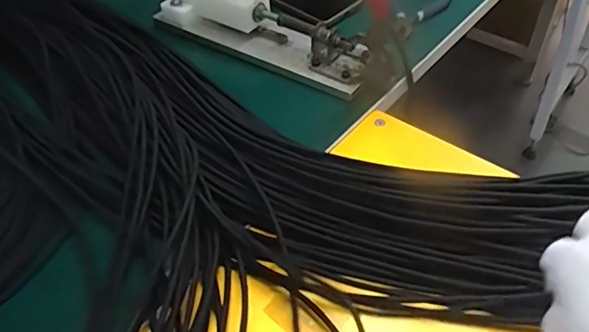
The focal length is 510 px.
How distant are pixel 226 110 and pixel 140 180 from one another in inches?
4.12

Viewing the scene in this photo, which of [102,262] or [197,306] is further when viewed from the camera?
[102,262]

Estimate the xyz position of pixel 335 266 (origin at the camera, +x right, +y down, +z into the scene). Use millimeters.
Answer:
(30, 71, 370)

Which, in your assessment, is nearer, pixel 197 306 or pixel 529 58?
pixel 197 306

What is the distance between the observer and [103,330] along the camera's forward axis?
1.135 ft

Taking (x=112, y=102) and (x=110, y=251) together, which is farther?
(x=112, y=102)

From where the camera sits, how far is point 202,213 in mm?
376

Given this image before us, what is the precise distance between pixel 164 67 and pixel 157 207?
16.8cm

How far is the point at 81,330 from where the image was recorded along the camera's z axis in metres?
0.349

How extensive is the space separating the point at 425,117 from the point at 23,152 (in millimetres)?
1566

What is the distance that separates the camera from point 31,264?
0.383 m

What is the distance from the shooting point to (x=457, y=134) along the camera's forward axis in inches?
72.40

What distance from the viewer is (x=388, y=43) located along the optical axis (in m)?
0.483

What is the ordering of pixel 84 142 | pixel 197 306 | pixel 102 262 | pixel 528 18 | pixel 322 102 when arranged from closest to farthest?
pixel 197 306 < pixel 102 262 < pixel 84 142 < pixel 322 102 < pixel 528 18

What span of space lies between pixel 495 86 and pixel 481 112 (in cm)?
10.8

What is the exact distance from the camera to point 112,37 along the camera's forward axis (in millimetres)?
540

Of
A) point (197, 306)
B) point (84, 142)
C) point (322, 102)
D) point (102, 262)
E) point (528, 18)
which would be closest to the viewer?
point (197, 306)

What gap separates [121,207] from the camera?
0.398m

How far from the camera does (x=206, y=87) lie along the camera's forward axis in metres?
0.487

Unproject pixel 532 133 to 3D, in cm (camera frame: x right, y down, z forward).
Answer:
(67.1, -9.3, 138.3)

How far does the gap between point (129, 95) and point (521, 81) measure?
1541 mm

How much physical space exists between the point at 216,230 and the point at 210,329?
70mm

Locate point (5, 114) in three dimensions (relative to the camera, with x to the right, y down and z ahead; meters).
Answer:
(-0.255, -0.047, 0.489)
